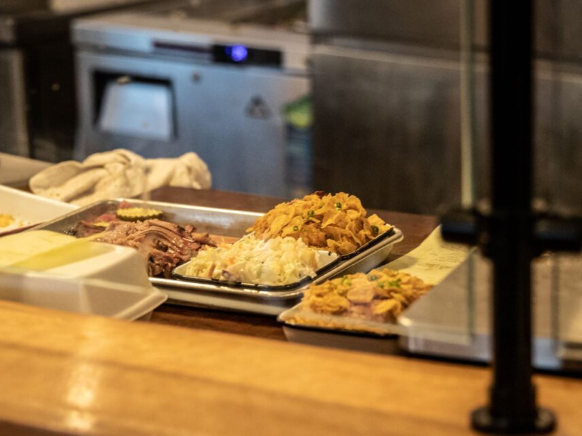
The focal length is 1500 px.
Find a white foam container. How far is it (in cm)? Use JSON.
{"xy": [79, 286], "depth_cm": 126.0}
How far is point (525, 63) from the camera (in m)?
0.982
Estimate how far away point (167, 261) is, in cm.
134.7
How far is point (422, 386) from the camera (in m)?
1.077
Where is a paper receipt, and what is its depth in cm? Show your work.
Location: (432, 259)
Edges: (383, 266), (472, 248)
Span in the image = sqrt((472 - 383)^2 + (266 - 248)^2) = 91 px
True span ≈ 7.7 cm
Distance = focal length * true span / span in the image = 1500 * 7.7 / 91 = 126.9 cm
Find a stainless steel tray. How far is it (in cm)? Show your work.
Location: (230, 229)
Edges: (40, 226), (377, 265)
Span in the image = sqrt((377 - 40)^2 + (265 - 226)^2) = 339 px
True span ≈ 30.1 cm
Distance = focal length * true span / span in the image = 1500 * 30.1 / 339 = 133.2 cm
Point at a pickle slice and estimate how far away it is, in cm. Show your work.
Location: (138, 213)
Edges: (115, 213), (163, 213)
Span in the image = 163 - 115 = 48 px
True span ≈ 4.6 cm
Distance = focal length * true span / span in the image = 1500 * 4.6 / 48 = 143.7 cm
